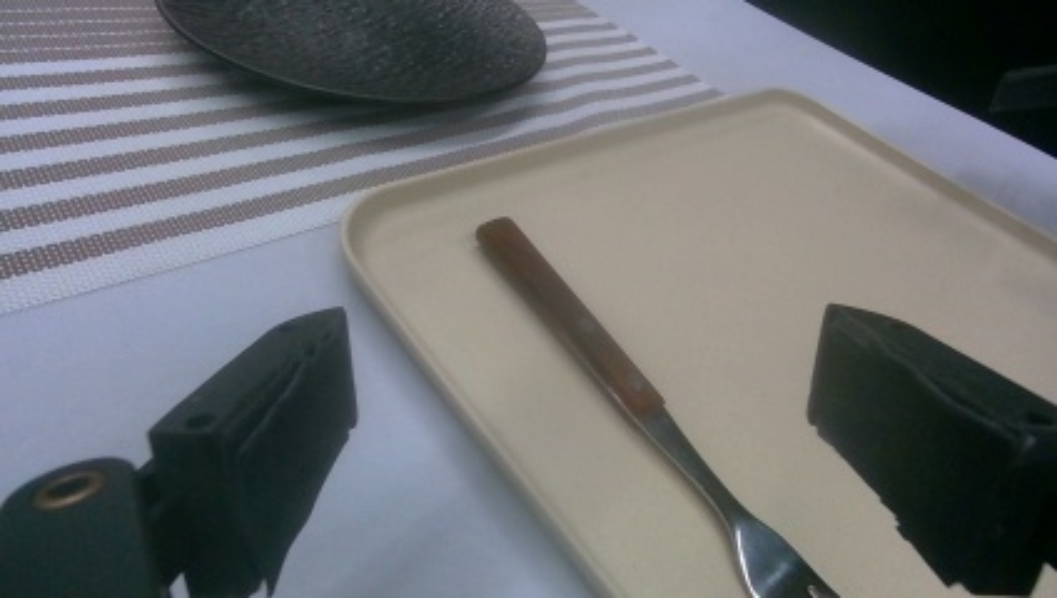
Of the tray and the brown wooden handle, nearest the camera position is the brown wooden handle.
In the real scene, the tray @ (724, 215) and the brown wooden handle @ (512, 252) are separated by 13.5 centimeters, point to point.
The estimated length of the brown wooden handle is 9.8 centimeters.
